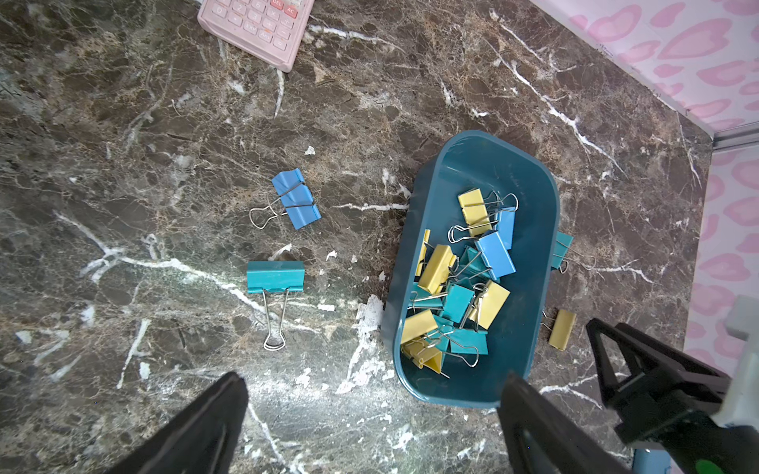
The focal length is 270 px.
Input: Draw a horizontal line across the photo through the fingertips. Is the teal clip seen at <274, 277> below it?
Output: No.
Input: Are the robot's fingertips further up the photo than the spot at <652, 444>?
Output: Yes.
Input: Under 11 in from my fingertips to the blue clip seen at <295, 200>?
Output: Yes.
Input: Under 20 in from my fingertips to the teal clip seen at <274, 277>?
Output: Yes.
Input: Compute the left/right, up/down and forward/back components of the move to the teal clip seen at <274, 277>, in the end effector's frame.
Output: Left by 3.5 in, down by 2.1 in, forward by 5.6 in.
